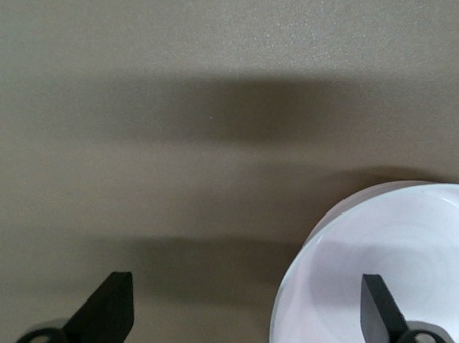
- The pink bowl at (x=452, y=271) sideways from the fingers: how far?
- right 0.095 meters
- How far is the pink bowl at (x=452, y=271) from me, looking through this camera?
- 0.184 meters
